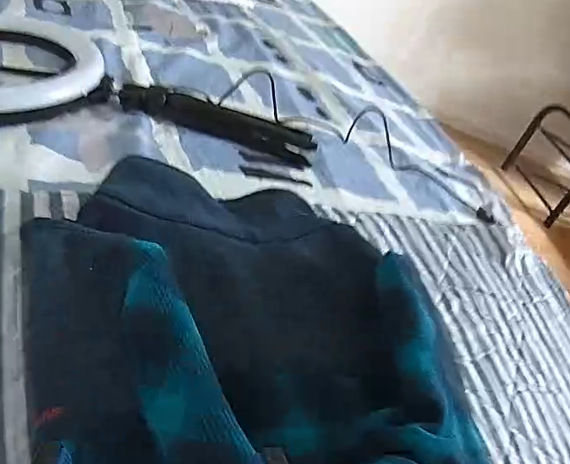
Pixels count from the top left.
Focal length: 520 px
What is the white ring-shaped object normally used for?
Lighting photos or videos
Which is the closer of the two, point 453,196 or point 364,81?
point 453,196
Relative to the camera, is point 362,118 farther off than the teal-and-navy fleece garment at 238,367?
yes
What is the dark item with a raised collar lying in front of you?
It is a navy and teal garment that looks like a fleece top.
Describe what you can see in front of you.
A navy and teal high-collared garment lies on a surface covered with patterned and striped fabric. Behind it are a white ring light, a black stick-like stand and a thin black cable. A pale wall, a brown floor and part of a dark metal frame can be seen to the right.
